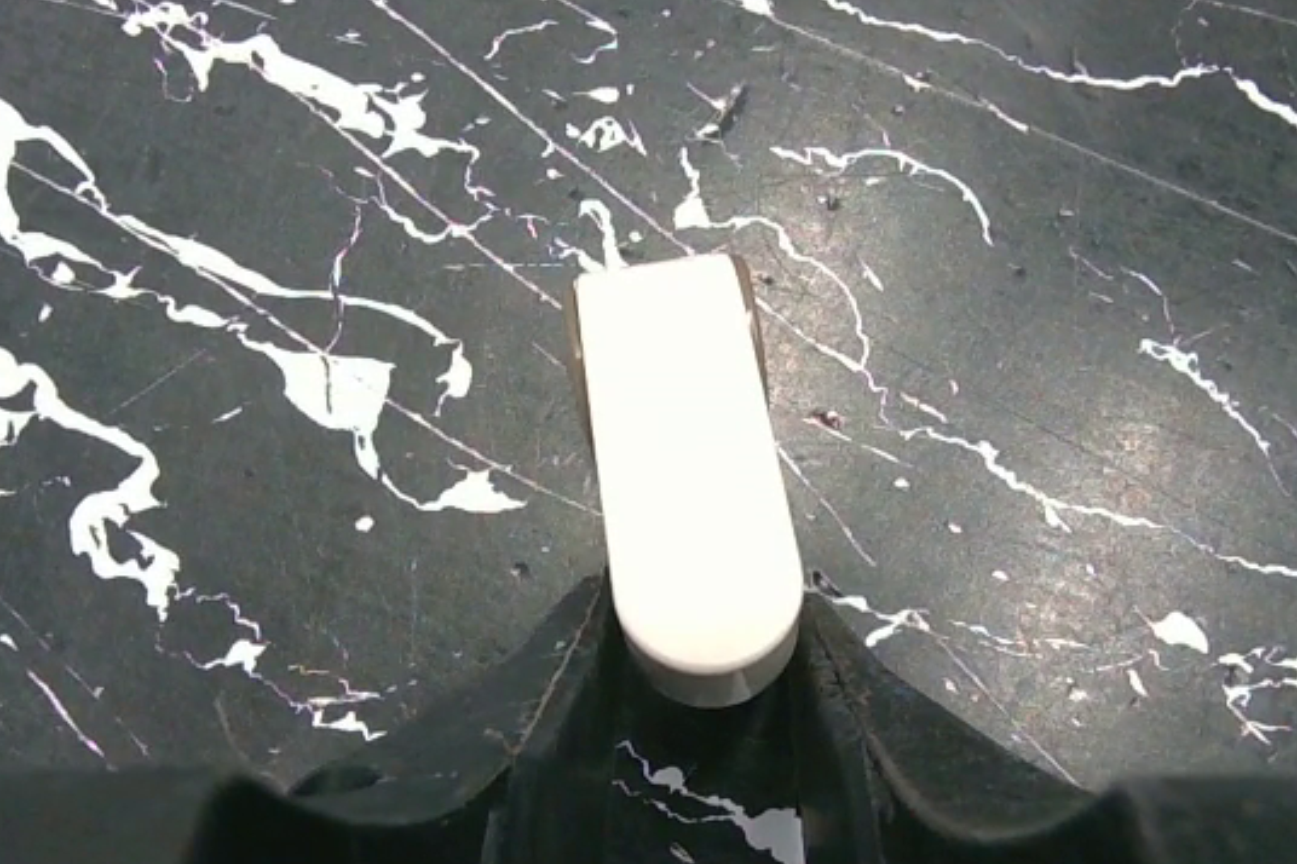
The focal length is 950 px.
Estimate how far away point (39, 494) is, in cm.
15.5
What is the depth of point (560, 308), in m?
0.158
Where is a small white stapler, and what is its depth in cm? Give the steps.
Location: (676, 441)
Edge pixels: (655, 261), (727, 706)
Size in the image = √((727 − 655)² + (706 − 261)²) = 451 px
Physical size ≈ 5.8 cm
Distance = focal length × physical size ÷ size in the image = 950 × 5.8 ÷ 451 = 12.2 cm
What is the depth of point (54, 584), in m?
0.154
